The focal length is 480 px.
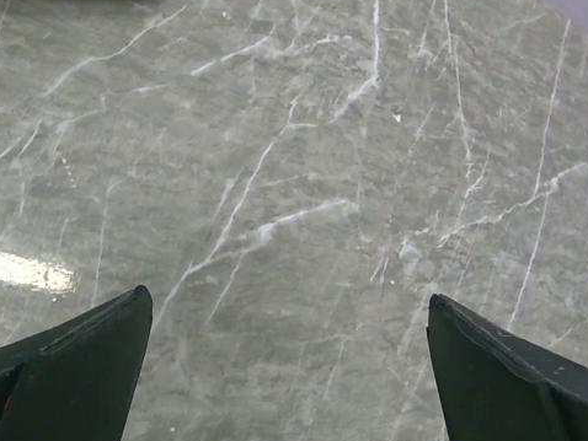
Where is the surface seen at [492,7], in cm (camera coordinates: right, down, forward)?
(23.9, -25.6, 58.3)

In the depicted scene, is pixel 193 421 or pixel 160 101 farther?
pixel 160 101

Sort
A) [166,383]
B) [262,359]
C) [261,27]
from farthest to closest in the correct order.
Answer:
1. [261,27]
2. [262,359]
3. [166,383]

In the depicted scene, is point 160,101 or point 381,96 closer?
point 160,101

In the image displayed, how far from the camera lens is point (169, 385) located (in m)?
0.301

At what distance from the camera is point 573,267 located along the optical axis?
531mm

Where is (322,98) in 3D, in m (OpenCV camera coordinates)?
(0.025, -0.105, 0.421)

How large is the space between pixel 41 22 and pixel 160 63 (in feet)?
0.256

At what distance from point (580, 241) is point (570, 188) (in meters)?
0.065

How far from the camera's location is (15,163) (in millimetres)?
294

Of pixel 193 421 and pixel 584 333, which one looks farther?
pixel 584 333

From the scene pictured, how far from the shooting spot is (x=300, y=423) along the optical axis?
33.4cm

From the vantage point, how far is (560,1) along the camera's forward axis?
650 millimetres

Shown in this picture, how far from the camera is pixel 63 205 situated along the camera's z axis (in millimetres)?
301

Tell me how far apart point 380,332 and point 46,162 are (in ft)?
0.887

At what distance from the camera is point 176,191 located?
1.107 ft

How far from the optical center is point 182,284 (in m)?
0.322

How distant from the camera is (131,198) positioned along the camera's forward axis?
32.1 cm

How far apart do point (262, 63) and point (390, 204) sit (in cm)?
16.1

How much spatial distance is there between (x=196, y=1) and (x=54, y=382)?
356 mm

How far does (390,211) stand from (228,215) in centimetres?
15.1

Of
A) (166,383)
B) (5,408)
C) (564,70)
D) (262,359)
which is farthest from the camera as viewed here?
(564,70)

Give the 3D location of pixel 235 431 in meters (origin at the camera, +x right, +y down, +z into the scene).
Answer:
(-0.039, 0.140, 0.312)
